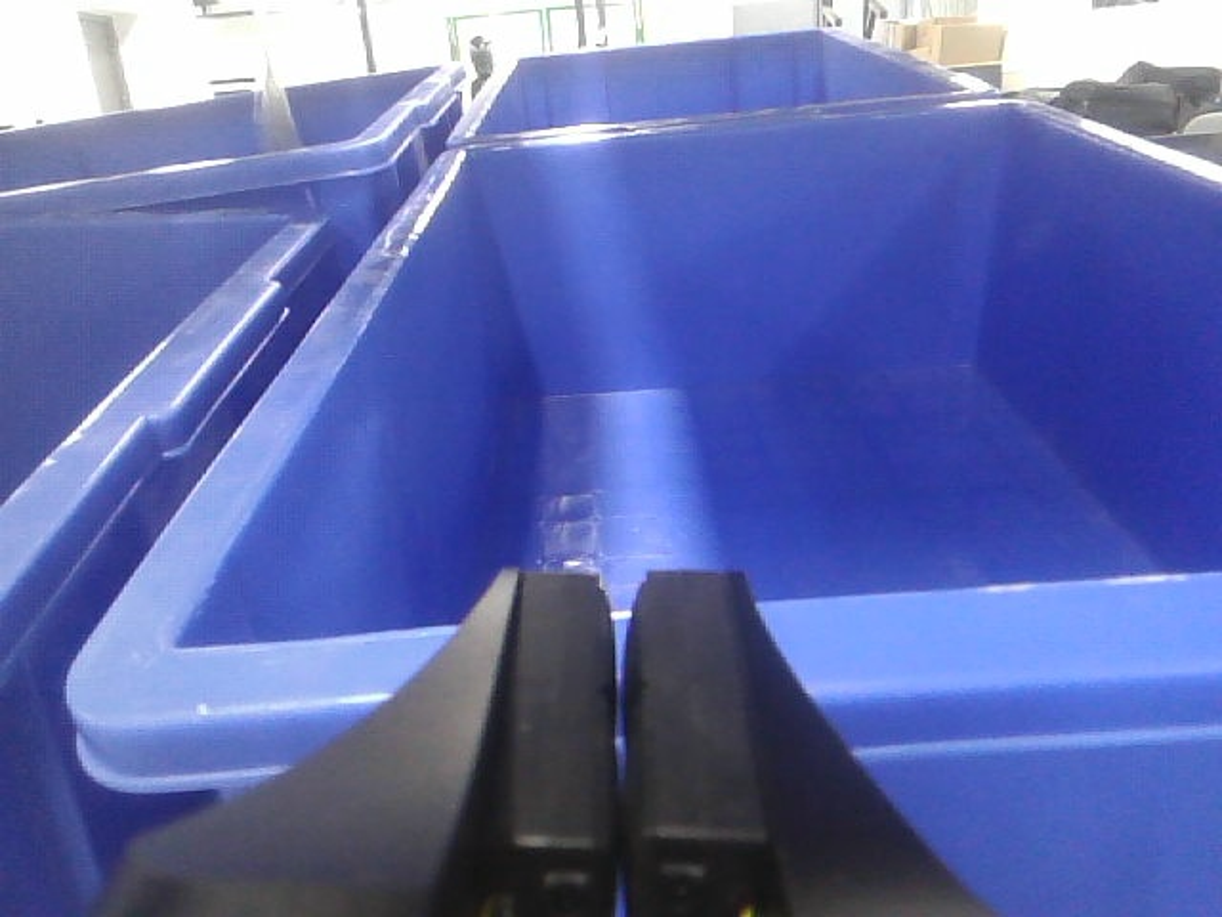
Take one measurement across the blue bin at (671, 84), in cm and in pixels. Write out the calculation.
Real size ~ 34.0 cm
Opposite edges: (474, 102), (923, 62)
Apparent size = sqrt((923 - 474)**2 + (102 - 62)**2) = 451 px
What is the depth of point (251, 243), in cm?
47.2
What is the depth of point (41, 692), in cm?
21.1
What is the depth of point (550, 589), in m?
0.114
